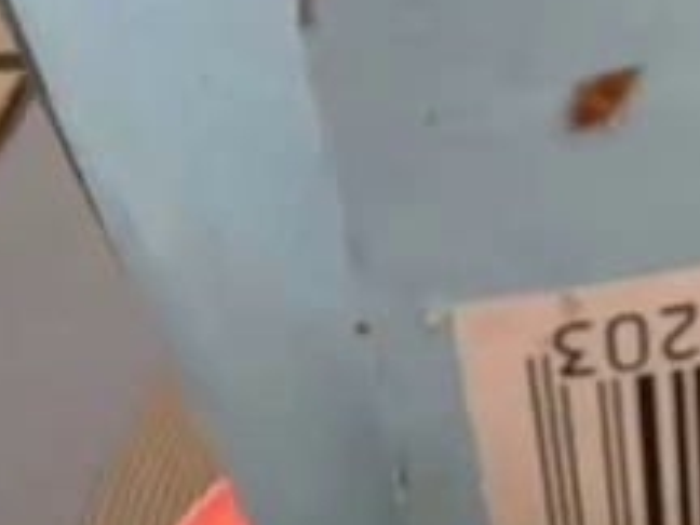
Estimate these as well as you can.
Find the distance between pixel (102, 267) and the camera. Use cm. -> It's 52.1 centimeters away.
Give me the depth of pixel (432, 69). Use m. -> I'd say 0.046 meters.
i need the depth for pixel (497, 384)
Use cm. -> Close to 5.1 centimeters.
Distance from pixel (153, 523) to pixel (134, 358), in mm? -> roughly 90 millimeters
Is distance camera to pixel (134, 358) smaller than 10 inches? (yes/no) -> no
